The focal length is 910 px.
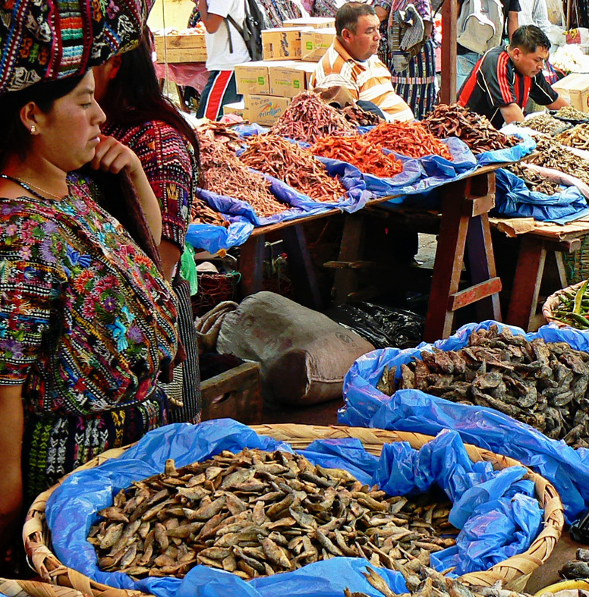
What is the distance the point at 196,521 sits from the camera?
7.56 ft

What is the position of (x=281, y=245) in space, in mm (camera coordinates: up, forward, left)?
(359, 6208, 84)

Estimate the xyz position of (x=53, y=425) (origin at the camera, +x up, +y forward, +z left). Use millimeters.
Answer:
(-341, 2469, 646)

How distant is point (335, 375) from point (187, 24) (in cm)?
990

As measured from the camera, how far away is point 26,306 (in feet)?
7.32

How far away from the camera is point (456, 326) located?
18.6 ft

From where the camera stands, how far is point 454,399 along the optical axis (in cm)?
322

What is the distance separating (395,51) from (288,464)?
717 centimetres

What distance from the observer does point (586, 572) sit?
2.49 meters

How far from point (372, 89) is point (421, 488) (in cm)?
439

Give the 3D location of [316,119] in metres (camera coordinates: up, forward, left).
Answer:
(1.08, 5.57, -0.14)

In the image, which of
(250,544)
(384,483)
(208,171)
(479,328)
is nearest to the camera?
(250,544)

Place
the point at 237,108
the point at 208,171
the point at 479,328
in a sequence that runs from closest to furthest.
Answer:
the point at 479,328, the point at 208,171, the point at 237,108

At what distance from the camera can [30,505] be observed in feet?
8.05

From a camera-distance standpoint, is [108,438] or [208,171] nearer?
[108,438]

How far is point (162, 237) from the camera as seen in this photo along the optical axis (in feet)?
9.75

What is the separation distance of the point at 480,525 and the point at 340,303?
11.3ft

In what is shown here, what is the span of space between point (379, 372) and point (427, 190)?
1763 millimetres

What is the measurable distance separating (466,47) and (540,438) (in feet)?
24.1

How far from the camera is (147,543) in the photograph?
88.3 inches

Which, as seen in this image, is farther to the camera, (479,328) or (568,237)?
(568,237)

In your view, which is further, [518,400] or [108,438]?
[518,400]

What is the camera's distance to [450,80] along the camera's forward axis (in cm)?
615
